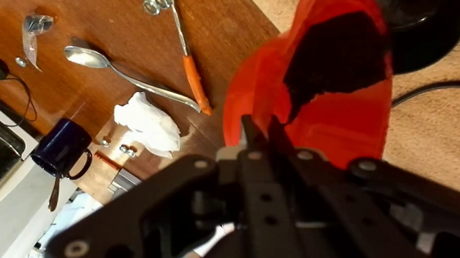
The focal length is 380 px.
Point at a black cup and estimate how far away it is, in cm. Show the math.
Location: (63, 145)
Opposite edges: (50, 173), (83, 129)
Size in pixels = √((83 − 50)² + (173 − 129)²) = 55 px
Real size ≈ 11.0 cm
Depth = focal length × real size ÷ size in pixels = 380 × 11.0 ÷ 55 = 76.0 cm
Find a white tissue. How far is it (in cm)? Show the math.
Location: (152, 125)
Opposite edges: (126, 105), (175, 150)
Size in pixels = √((175 − 126)² + (150 − 105)²) = 67 px
Real size ≈ 10.7 cm
Depth = focal length × real size ÷ size in pixels = 380 × 10.7 ÷ 67 = 60.7 cm
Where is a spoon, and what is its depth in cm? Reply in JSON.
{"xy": [85, 57], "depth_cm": 52.9}
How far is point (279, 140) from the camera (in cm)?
14.1
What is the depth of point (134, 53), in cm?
49.4
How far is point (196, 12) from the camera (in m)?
0.38
